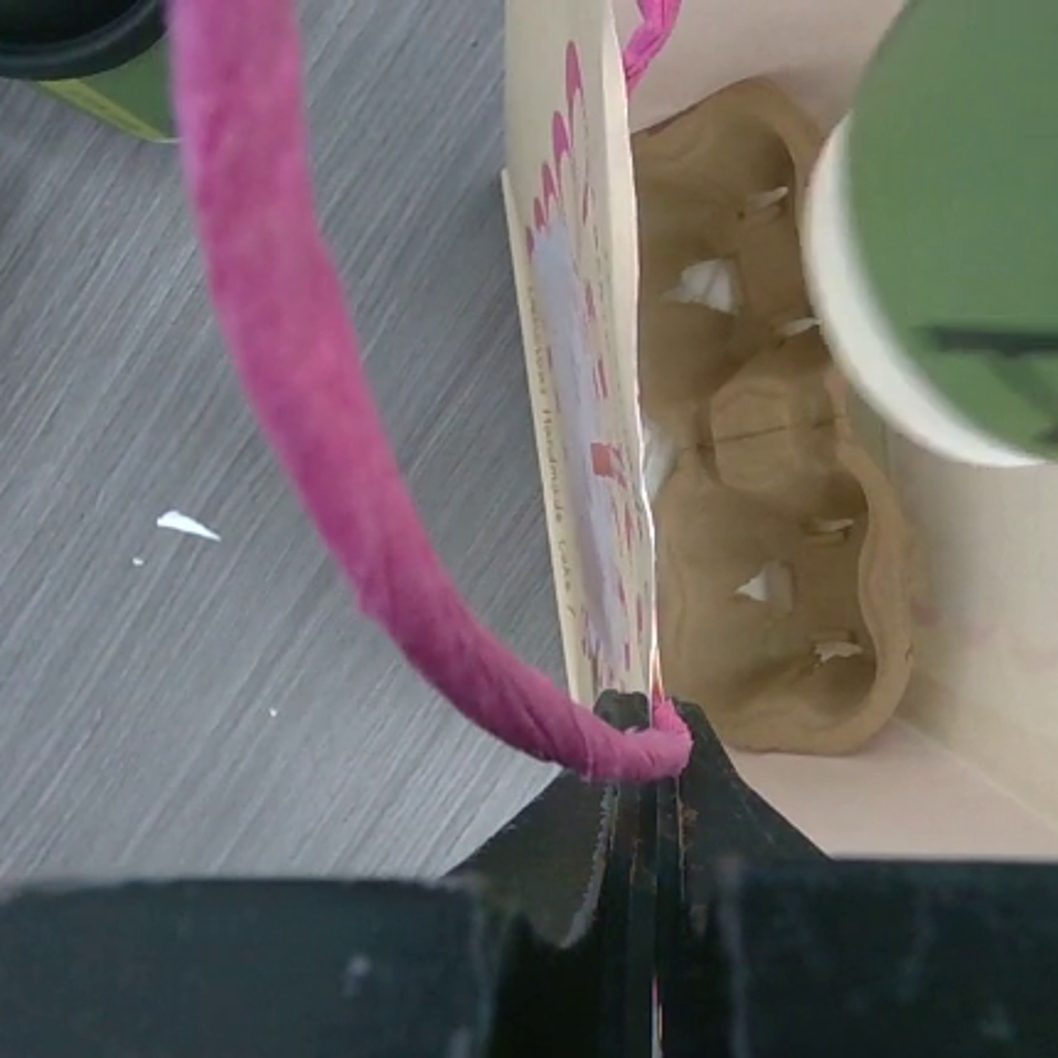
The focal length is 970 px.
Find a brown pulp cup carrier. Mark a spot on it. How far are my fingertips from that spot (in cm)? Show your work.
Where the fingertips would meet: pixel (652, 714), depth ~ 14.9 cm
Brown pulp cup carrier: pixel (783, 591), depth ~ 35.4 cm
Ahead = object depth - fingertip depth = 35.4 - 14.9 = 20.5 cm
Right of the fingertips ~ 4.3 cm
Down from the fingertips ~ -2.0 cm
Distance = sqrt(ahead**2 + right**2 + down**2) = sqrt(20.5**2 + 4.3**2 + (-2.0)**2) = 21.0 cm
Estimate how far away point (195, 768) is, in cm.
36.4
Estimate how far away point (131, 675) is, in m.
0.355
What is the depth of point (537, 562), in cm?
37.3
